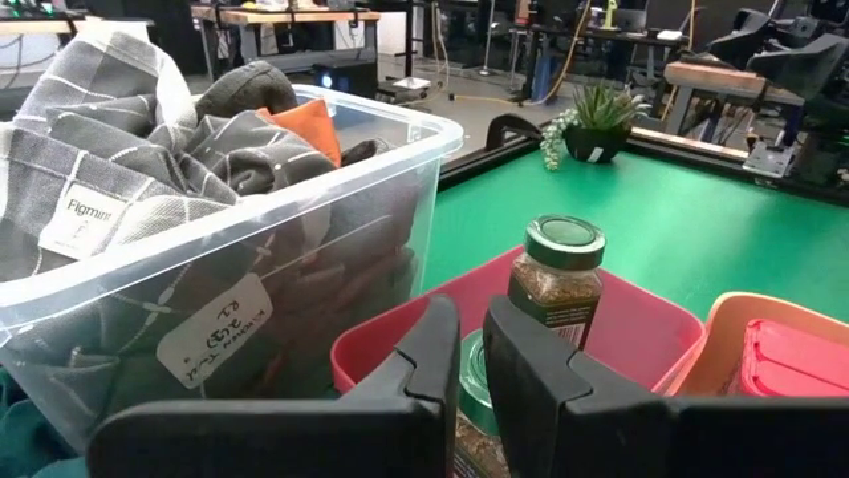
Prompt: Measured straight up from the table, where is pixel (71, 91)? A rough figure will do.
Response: 17 cm

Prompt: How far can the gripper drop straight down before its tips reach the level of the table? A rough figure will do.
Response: 15 cm

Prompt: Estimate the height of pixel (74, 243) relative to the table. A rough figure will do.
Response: 13 cm

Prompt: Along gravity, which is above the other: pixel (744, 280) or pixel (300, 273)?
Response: pixel (300, 273)

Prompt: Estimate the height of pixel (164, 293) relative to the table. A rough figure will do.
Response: 13 cm

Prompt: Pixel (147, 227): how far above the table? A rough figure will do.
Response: 15 cm

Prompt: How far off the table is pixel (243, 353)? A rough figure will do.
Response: 7 cm

